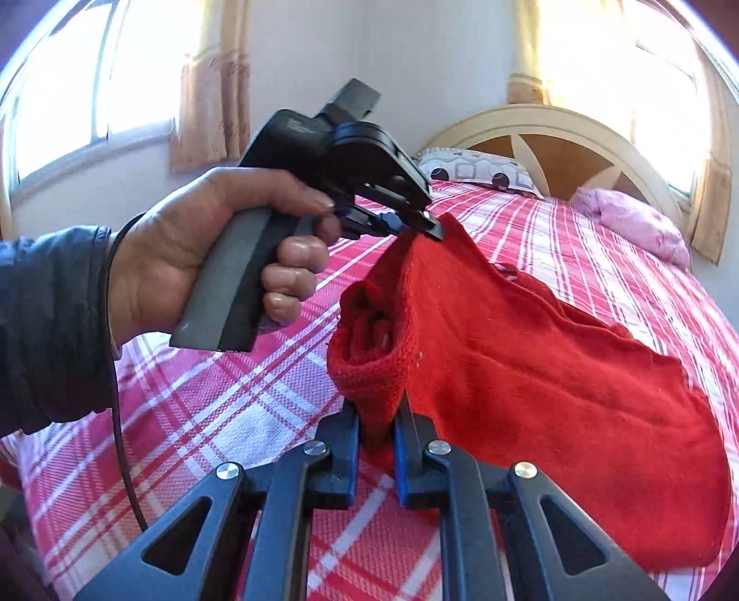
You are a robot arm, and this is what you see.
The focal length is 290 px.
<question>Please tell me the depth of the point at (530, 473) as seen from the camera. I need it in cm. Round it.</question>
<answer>~6 cm</answer>
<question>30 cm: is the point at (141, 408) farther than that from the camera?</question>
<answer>no</answer>
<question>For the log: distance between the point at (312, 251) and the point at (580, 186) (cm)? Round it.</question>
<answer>~166 cm</answer>
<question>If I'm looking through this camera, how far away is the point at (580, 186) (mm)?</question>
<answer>~1105 mm</answer>
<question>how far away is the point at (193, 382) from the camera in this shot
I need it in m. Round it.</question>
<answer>~0.18 m</answer>
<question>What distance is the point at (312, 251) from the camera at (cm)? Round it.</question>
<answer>~14 cm</answer>
